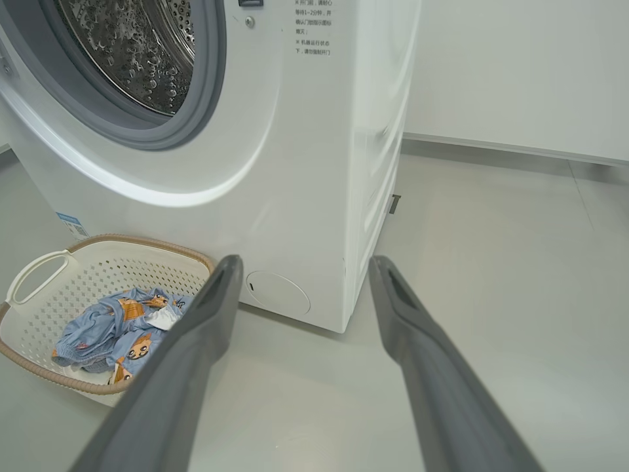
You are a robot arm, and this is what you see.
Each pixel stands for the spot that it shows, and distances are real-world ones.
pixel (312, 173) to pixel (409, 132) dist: 0.672 m
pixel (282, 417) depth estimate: 0.427 m
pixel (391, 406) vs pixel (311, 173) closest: pixel (311, 173)
